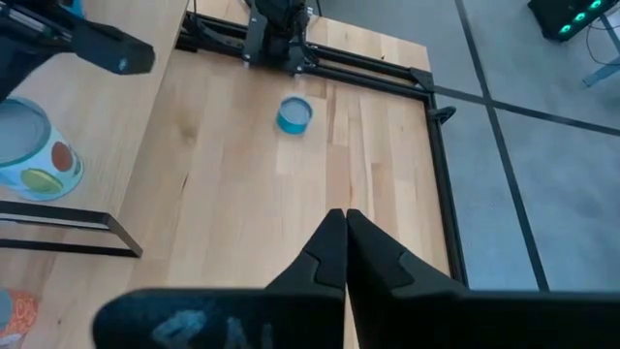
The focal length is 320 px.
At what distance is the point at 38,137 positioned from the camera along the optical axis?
0.26 metres

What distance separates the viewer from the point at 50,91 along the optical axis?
1.157ft

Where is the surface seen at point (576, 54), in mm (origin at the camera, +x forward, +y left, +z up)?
(2932, -2557, 1114)

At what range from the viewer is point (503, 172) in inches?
78.48

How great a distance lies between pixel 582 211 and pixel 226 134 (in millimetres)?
2515

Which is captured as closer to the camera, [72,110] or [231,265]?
[72,110]

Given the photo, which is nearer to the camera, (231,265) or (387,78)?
(231,265)

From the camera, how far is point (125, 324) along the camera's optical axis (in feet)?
0.11

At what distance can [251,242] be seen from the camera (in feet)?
1.61

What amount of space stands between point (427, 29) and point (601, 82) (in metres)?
1.84

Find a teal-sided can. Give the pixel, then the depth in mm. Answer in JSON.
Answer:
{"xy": [295, 115], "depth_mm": 585}

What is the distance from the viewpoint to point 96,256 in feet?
1.39

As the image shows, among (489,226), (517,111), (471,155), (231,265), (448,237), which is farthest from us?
(517,111)

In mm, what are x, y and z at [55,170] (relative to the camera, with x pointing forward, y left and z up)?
(284, 235, 1)

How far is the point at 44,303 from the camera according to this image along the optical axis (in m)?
0.39

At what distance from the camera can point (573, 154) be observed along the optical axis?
7.509 ft

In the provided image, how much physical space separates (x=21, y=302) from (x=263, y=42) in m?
0.56

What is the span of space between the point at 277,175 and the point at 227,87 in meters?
0.20
